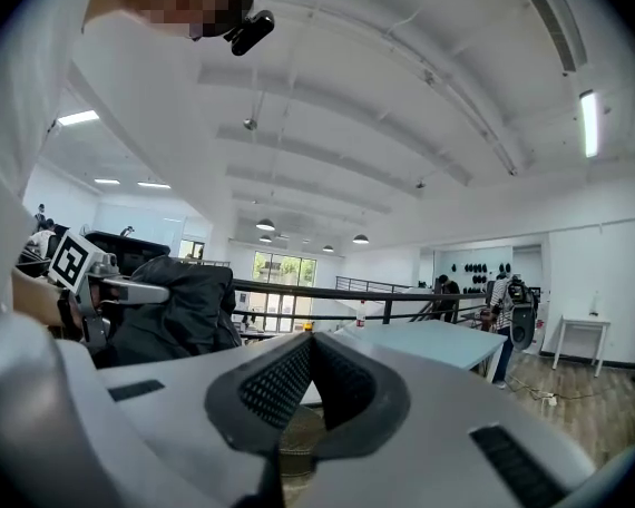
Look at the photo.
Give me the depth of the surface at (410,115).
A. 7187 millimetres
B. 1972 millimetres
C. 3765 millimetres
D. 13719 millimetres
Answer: B
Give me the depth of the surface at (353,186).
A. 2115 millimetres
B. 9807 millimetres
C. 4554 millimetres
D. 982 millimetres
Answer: C
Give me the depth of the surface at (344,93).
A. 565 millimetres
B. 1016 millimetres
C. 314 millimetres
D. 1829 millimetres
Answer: D
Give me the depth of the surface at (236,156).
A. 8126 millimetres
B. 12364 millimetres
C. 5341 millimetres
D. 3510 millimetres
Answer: D
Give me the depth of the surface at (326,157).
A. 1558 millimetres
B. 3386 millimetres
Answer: B
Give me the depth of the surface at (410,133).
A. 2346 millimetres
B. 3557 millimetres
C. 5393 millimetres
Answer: A
